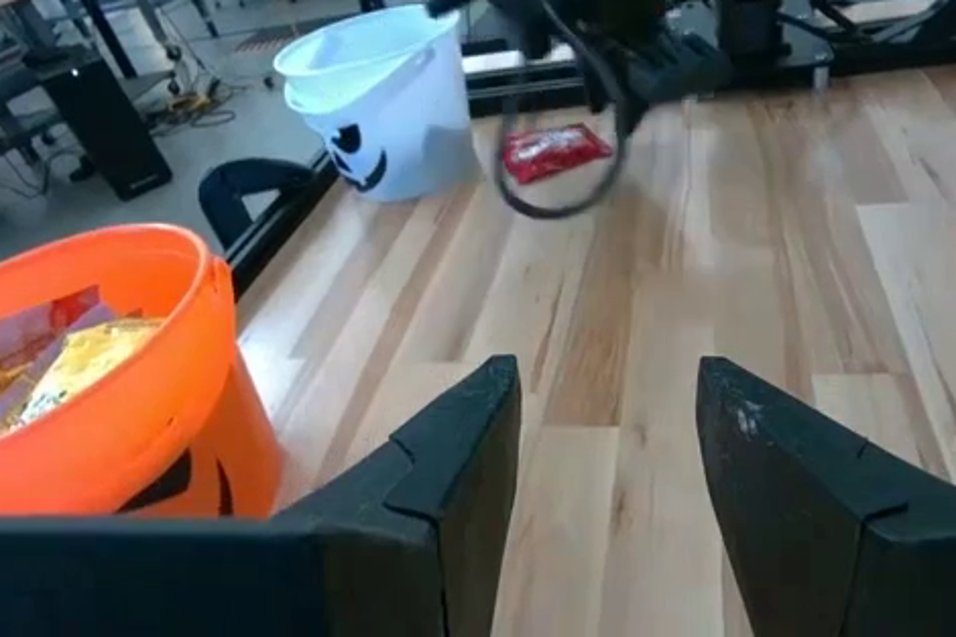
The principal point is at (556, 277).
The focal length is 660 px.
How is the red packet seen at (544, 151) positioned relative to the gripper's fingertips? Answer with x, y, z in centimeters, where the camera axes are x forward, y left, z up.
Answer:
(42.0, 1.9, 11.9)
